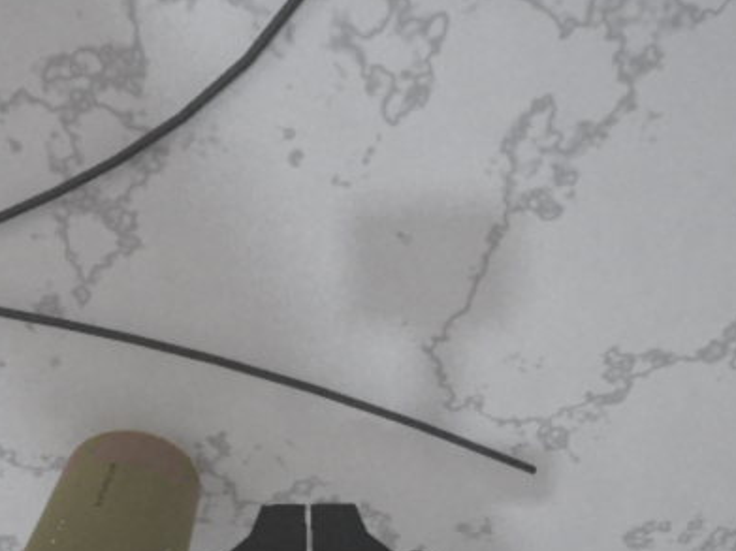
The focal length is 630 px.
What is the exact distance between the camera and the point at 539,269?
0.221 metres

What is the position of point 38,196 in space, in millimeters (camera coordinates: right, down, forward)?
(-103, -25, 191)

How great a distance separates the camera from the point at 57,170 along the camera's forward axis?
0.191 meters

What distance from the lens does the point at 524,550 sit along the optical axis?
10.92 inches

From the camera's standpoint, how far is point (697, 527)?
280mm

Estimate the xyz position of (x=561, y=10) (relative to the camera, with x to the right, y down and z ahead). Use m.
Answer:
(0.054, -0.075, 0.188)

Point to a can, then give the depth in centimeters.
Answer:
(106, 544), 18.1 centimeters

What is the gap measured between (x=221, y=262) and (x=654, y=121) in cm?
14.2

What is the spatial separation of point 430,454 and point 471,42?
151 millimetres

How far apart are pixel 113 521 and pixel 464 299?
136 millimetres

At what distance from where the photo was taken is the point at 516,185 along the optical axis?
0.682ft

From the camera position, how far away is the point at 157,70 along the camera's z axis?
18.2 cm

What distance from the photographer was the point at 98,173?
0.622 ft

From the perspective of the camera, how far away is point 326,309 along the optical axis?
0.721ft
